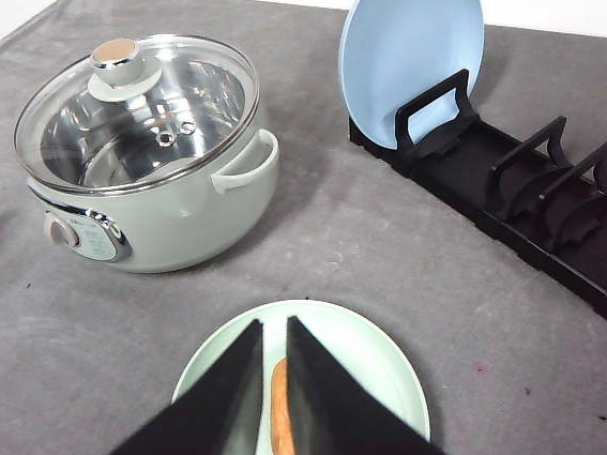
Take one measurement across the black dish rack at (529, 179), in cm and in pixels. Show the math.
Real size ≈ 10.7 cm
Edge pixels: (475, 223), (541, 128)
Size in pixels = √((541 − 475)² + (223 − 128)²) = 116 px
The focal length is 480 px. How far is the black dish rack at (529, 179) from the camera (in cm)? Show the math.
Depth = focal length × real size / size in pixels = 480 × 10.7 / 116 = 44.3 cm
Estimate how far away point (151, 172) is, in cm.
58.9
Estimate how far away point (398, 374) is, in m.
0.390
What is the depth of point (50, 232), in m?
0.447
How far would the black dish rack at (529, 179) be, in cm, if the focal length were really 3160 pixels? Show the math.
Depth = focal length × real size / size in pixels = 3160 × 10.7 / 116 = 291.5 cm
